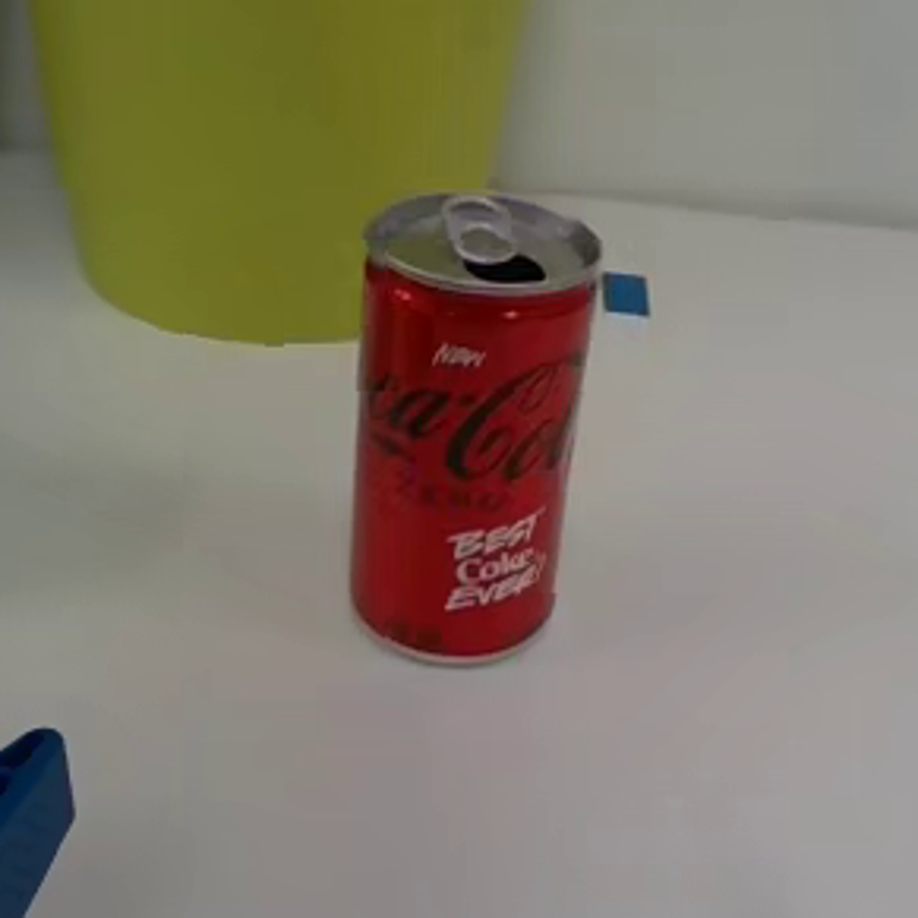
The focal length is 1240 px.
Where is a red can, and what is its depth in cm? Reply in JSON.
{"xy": [474, 345], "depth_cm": 25.9}
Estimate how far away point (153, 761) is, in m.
0.27
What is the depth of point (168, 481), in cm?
36.2
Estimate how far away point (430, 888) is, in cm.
24.9
